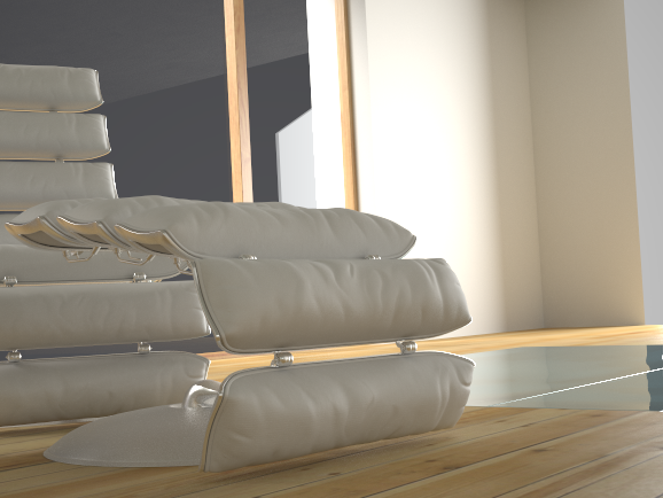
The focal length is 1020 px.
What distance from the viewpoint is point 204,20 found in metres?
5.06

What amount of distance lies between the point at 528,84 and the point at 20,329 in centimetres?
615

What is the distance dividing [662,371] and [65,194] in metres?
1.75

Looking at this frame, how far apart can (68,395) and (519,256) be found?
5554 millimetres

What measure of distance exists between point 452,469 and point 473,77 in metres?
5.81

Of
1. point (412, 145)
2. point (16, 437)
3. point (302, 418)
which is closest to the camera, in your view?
point (302, 418)

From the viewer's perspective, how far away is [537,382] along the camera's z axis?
273 cm

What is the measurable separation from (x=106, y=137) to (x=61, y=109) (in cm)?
16

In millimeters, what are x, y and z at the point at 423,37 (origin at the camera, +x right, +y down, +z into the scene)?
(578, -1333, 6468)

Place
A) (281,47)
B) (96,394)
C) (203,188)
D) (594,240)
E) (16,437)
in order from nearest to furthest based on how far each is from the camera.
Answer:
(16,437) < (96,394) < (203,188) < (281,47) < (594,240)

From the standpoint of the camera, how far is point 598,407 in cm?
206

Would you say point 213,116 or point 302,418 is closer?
point 302,418

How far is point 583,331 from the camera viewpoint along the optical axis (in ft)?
21.4

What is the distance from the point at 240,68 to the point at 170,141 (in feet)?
2.17

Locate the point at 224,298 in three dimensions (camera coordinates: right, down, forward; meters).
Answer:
(-0.14, 0.07, 1.34)

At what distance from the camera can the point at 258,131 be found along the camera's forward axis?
5.33m

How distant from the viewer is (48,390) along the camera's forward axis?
2.05 meters

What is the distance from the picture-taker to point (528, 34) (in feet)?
25.1

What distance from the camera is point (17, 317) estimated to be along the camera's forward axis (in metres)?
2.01

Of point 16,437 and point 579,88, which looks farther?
point 579,88

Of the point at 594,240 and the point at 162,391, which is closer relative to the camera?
the point at 162,391

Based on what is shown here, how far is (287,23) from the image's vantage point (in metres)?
5.60

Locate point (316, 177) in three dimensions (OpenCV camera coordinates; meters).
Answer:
(-0.09, -0.40, 5.70)
